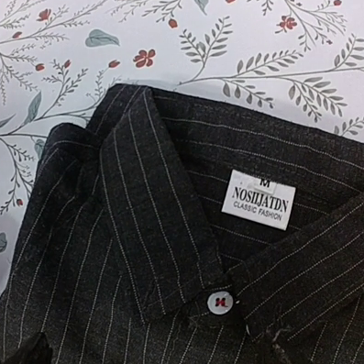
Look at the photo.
Distance from the claw tips to the neck label near (258, 200) is estimated at 8.3cm.
Counting only the direction the gripper points, the top button near (218, 303) is ahead of the jaw tips by 3.2cm.
The lateral offset of the top button near (218, 303) from the gripper fingertips is 2.9cm right.
